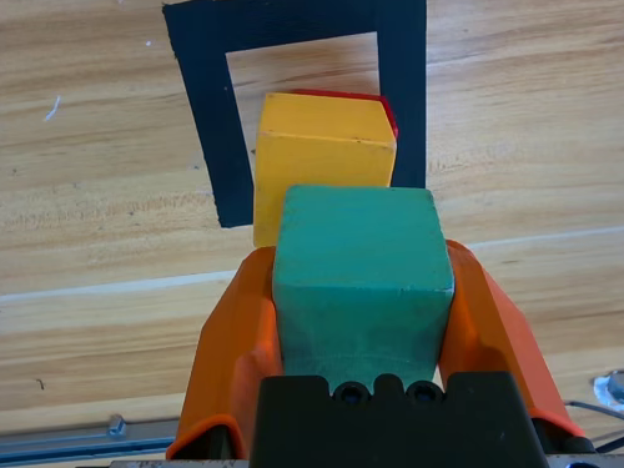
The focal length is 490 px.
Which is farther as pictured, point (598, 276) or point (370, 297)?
point (598, 276)

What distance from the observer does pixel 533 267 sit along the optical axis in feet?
0.86

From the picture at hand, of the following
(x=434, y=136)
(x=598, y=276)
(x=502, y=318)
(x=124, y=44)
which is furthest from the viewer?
(x=598, y=276)

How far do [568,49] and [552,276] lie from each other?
0.12 m

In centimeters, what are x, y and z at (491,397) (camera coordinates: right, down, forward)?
(2.8, 2.6, 7.6)

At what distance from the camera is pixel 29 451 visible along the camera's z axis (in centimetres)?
32.0

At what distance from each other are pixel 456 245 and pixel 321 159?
45 mm

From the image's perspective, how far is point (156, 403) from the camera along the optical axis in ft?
1.05

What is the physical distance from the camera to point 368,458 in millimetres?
67

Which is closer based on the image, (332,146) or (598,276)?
(332,146)

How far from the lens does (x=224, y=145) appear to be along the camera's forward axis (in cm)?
22.4

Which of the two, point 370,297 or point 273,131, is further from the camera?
point 273,131

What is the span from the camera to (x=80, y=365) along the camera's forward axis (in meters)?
0.30

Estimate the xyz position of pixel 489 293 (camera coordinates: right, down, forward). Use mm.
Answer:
(40, 13, 109)

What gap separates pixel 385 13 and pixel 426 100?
4.1cm

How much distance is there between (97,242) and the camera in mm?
251

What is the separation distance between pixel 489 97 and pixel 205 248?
0.15 m

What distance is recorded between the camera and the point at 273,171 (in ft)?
0.47

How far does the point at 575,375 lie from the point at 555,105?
189mm

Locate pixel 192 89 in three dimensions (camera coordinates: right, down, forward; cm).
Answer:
(-5.1, -6.2, 20.9)

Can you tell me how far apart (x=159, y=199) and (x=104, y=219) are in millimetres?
31

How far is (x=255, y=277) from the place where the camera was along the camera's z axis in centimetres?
12.1

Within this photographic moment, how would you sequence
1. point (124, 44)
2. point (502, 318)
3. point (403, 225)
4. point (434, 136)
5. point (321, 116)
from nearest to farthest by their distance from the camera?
point (502, 318) → point (403, 225) → point (321, 116) → point (124, 44) → point (434, 136)
